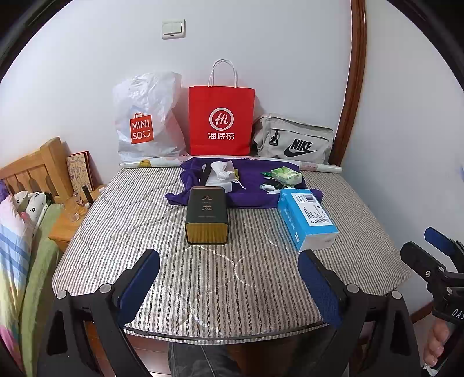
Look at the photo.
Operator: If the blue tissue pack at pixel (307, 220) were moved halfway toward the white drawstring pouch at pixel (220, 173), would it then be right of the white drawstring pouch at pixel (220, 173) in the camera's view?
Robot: Yes.
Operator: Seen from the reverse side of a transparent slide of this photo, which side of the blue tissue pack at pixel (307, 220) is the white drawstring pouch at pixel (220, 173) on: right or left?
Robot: Right.
